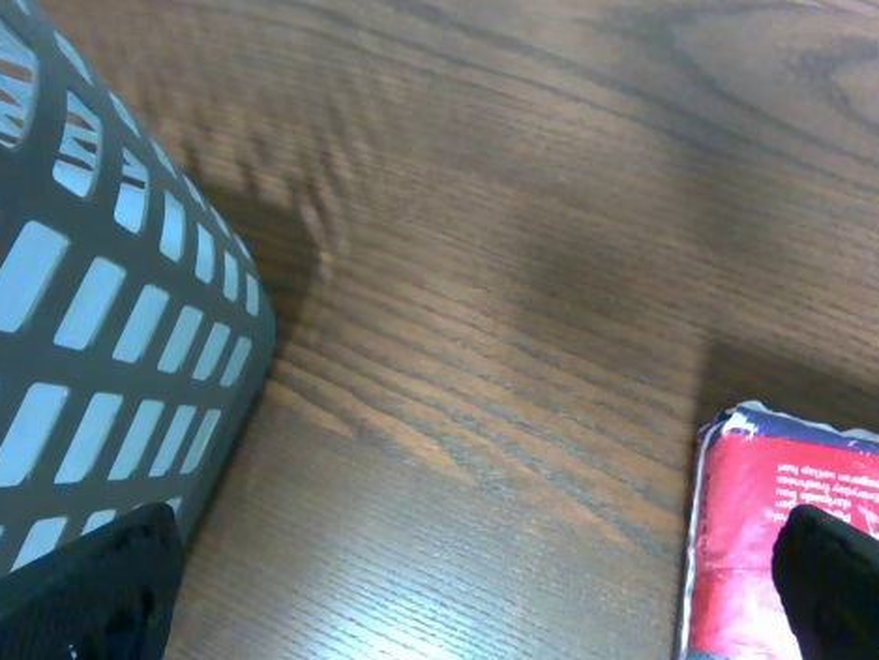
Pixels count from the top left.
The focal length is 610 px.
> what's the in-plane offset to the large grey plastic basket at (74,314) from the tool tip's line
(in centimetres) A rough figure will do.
left 10 cm, up 1 cm
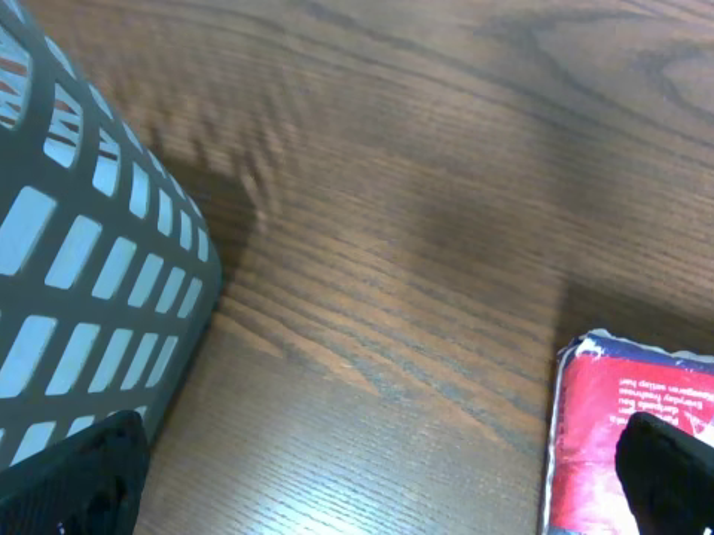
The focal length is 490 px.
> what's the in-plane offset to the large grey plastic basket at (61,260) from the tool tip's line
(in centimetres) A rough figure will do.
left 10 cm, up 1 cm
